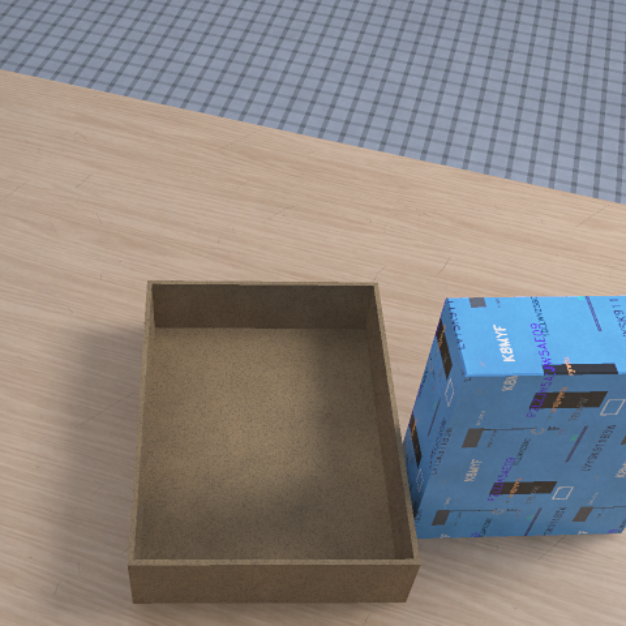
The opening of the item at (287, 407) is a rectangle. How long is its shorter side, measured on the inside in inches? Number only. 5.7
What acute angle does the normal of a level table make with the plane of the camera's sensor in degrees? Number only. 49
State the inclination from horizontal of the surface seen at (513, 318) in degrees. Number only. 0
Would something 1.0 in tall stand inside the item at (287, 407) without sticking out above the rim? Yes
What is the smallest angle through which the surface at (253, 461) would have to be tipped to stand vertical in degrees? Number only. 90
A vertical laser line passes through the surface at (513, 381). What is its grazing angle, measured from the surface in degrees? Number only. 2
